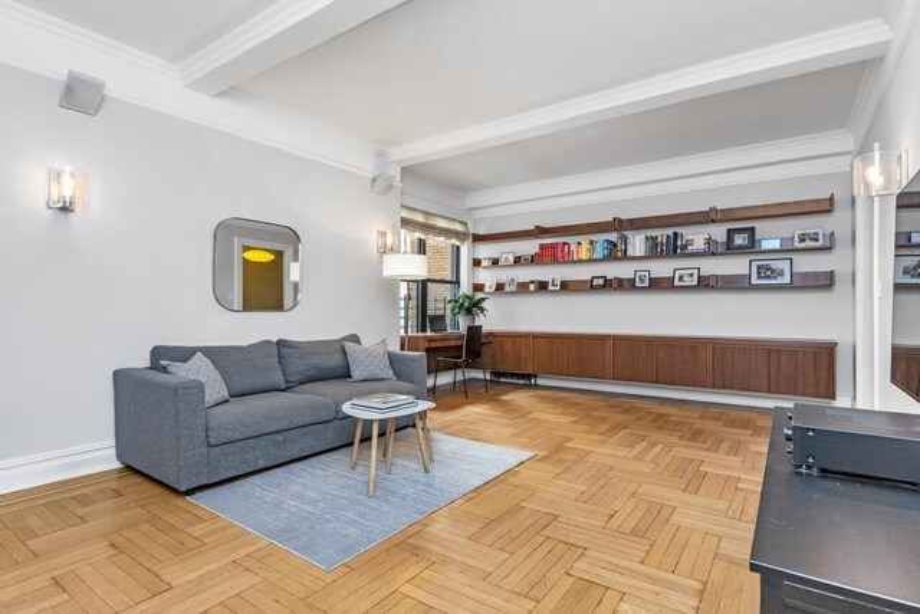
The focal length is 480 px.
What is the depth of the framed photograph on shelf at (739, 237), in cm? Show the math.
Endpoints: (726, 238), (756, 238)
Real size ≈ 31.6 cm
Apparent size = 756 − 726 = 30 px
Distance from the camera = focal length × real size ÷ apparent size = 480 × 31.6 ÷ 30 = 505.6 cm
